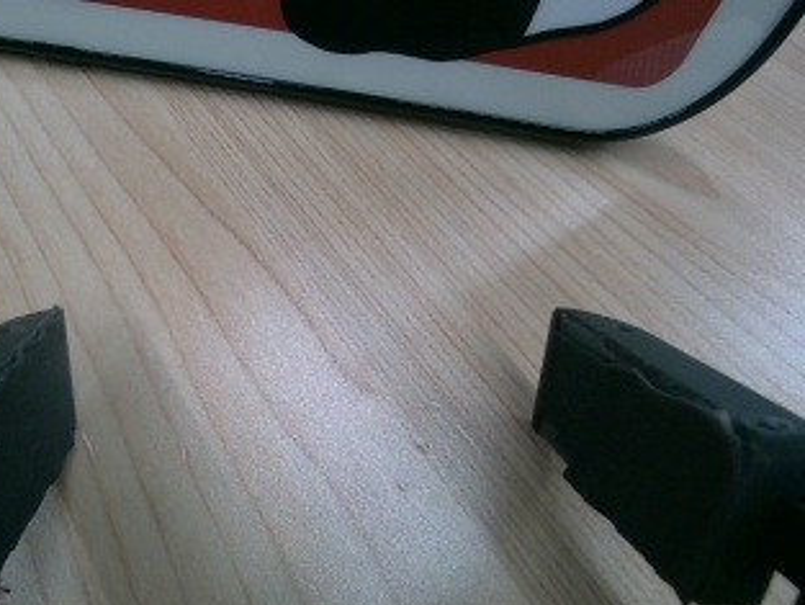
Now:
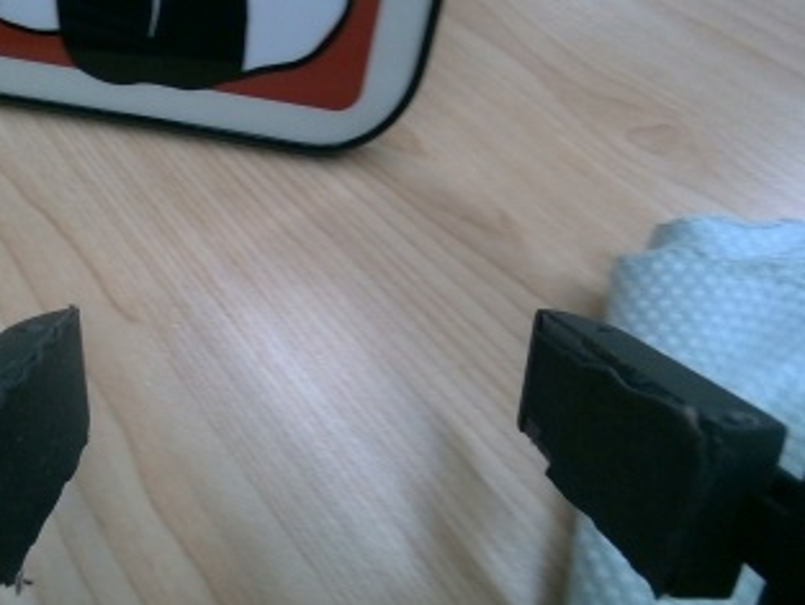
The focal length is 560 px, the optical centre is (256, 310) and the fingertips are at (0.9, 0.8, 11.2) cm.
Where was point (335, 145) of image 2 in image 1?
[615, 134]
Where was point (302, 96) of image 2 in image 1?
[594, 69]
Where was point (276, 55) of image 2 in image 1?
[575, 15]
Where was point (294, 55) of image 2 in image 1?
[601, 15]
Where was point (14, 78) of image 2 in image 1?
[197, 45]
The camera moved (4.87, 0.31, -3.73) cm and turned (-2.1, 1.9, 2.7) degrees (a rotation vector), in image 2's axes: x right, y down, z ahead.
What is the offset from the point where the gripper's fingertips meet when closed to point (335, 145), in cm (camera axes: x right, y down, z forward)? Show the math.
Same point in image 1: (615, 134)
Lens distortion: small
Without the rotation = (615, 134) rotated by (2.1, -1.9, -2.7) degrees = (585, 99)
Shift in x = 585 - 335 = 250 px
Pixels from centre = 585 - 256 = 329 px
Depth = (focal length * move right - pixels from centre * move ahead) / shift = (560 * 4.87 - 329 * (-3.73)) / 250 = (2727.2 - (-1227.17)) / 250 = 3954.37 / 250 = 15.8 cm
Right of the camera = (x - centre x) * depth / focal length = (335 - 256) * 15.8 / 560 = 2.2 cm
Down from the camera = (y - centre y) * depth / focal length = (145 - 310) * 15.8 / 560 = -4.7 cm
From the fingertips = (right, down, depth) - fingertips = (2.2, -4.7, 15.8) - (0.9, 0.8, 11.2) = (1.3, -5.5, 4.6) cm
Between the fingers? no
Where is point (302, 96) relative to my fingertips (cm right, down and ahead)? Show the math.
Same point in image 1: (594, 69)
Lens distortion: small
Without the rotation = (594, 69) rotated by (2.1, -1.9, -2.7) degrees = (563, 34)
Shift in x = 563 - 302 = 261 px
Pixels from centre = 563 - 256 = 307 px
Depth = (focal length * move right - pixels from centre * move ahead) / shift = (560 * 4.87 - 307 * (-3.73)) / 261 = (2727.2 - (-1145.11)) / 261 = 3872.31 / 261 = 14.8 cm
Right of the camera = (x - centre x) * depth / focal length = (302 - 256) * 14.8 / 560 = 1.2 cm
Down from the camera = (y - centre y) * depth / focal length = (96 - 310) * 14.8 / 560 = -5.7 cm
From the fingertips = (right, down, depth) - fingertips = (1.2, -5.7, 14.8) - (0.9, 0.8, 11.2) = (0.3, -6.5, 3.6) cm
Between the fingers? no
